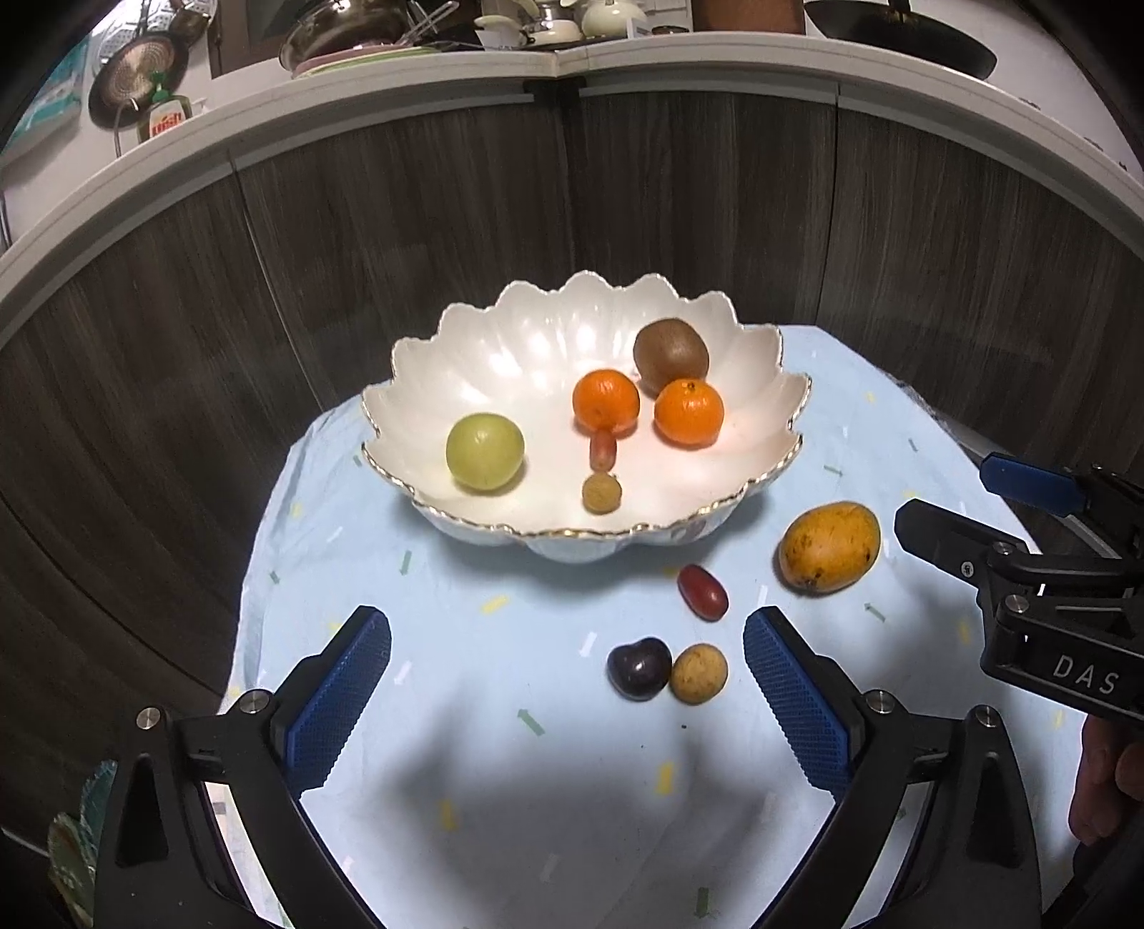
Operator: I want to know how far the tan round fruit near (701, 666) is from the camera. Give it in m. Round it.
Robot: 0.17 m
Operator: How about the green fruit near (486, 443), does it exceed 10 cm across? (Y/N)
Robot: N
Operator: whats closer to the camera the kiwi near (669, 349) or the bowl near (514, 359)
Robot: the kiwi
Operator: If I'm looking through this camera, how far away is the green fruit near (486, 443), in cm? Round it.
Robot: 25 cm
